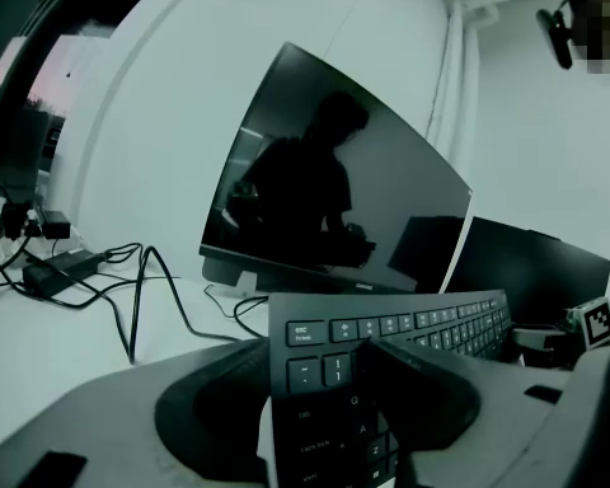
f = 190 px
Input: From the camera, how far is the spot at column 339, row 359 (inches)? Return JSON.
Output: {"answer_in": 3.4}
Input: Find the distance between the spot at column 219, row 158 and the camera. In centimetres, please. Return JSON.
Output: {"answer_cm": 41.8}
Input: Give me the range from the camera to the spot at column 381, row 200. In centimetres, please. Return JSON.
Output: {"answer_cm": 34.6}
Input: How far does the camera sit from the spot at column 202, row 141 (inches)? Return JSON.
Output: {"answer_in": 15.6}
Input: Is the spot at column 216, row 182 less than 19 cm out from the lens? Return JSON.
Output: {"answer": false}
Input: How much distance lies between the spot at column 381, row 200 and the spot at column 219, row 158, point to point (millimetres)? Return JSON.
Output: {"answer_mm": 377}
